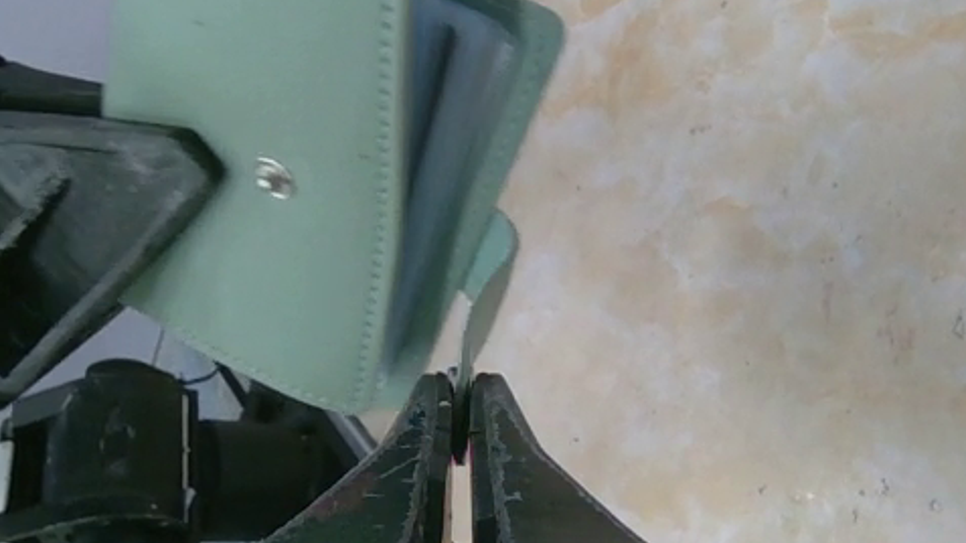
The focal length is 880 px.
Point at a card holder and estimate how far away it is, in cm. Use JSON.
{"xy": [314, 43], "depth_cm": 14.3}
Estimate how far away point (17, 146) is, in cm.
18.0
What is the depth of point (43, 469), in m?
0.39
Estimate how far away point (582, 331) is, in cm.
33.8
